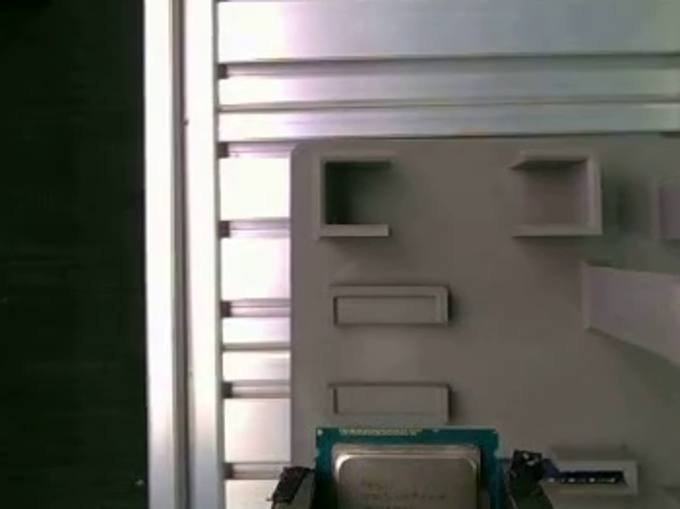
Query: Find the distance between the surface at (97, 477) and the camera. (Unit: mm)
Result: 1266 mm.
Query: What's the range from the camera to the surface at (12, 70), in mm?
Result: 1256 mm.
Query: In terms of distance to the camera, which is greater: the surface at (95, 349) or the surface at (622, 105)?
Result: The surface at (95, 349).
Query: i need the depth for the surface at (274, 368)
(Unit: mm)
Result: 389 mm.
